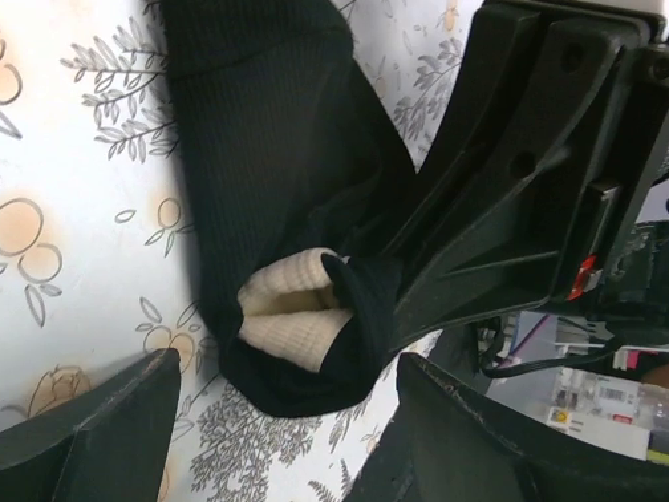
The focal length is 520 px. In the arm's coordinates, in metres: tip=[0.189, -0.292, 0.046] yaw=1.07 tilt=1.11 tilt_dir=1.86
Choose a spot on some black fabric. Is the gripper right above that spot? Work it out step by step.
Black fabric: pixel (294, 154)
Going straight down, the gripper lands at: (269, 358)
Offset right in the image: about 0.017 m
Offset up in the image: about 0.059 m
Image right, in the arm's axes = (cos(yaw), sin(yaw)) = (cos(1.07), sin(1.07)) = (0.480, 0.877)
Image up, in the arm's axes = (-sin(yaw), cos(yaw)) = (-0.877, 0.480)
Move = offset right * image right + offset up * image up = 0.017 * (0.480, 0.877) + 0.059 * (-0.877, 0.480) = (-0.044, 0.043) m
Target = tip + move = (0.189, -0.292) + (-0.044, 0.043) = (0.145, -0.249) m
Length of the move = sqrt((-0.044)^2 + 0.043^2) = 0.062 m
Lined up (within 0.02 m)? 0.062 >= 0.02, so no
